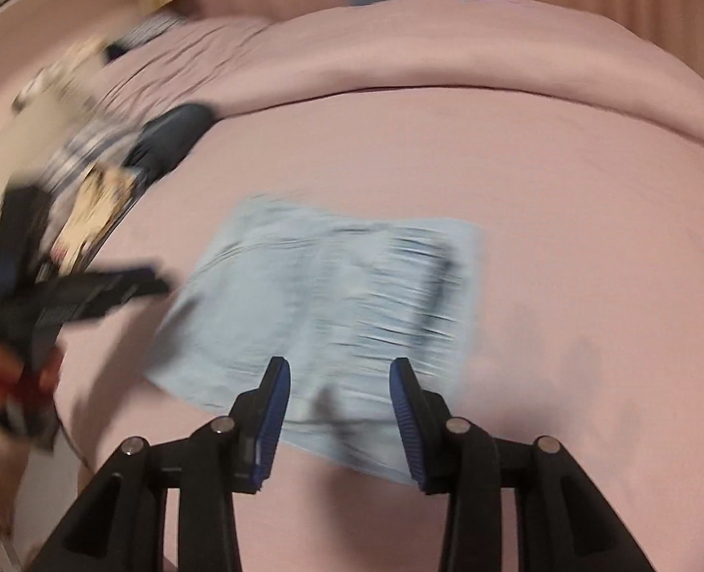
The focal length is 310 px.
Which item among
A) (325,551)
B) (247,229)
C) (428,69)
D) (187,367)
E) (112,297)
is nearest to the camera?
(325,551)

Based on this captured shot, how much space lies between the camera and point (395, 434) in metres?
0.15

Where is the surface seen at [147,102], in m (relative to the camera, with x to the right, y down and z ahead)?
(-0.581, -0.535, 0.626)

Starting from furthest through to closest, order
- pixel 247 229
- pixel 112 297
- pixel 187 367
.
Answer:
1. pixel 247 229
2. pixel 187 367
3. pixel 112 297

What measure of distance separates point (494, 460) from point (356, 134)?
37.5cm

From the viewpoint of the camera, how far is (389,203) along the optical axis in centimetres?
26.3

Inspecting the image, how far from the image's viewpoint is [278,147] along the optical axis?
0.39m

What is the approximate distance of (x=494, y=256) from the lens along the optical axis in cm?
20.6

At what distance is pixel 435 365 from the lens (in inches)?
6.75

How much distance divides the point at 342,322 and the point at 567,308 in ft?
0.51

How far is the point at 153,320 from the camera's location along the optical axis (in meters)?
0.25

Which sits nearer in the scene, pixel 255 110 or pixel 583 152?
pixel 583 152

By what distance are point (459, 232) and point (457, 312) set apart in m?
0.07

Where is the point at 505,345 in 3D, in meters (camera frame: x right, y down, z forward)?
(0.093, 0.035, 0.168)

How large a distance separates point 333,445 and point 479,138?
325 millimetres

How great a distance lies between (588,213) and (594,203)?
1.8 cm

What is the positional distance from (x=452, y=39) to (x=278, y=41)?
26.15 inches

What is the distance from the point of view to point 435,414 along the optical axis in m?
0.09

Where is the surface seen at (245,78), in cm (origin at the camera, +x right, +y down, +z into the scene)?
(-21.5, -42.9, 50.4)

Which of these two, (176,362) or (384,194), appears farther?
(384,194)

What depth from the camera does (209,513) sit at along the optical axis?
0.149 feet

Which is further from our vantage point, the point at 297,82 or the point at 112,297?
the point at 297,82

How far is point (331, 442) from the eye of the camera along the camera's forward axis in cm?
15.8
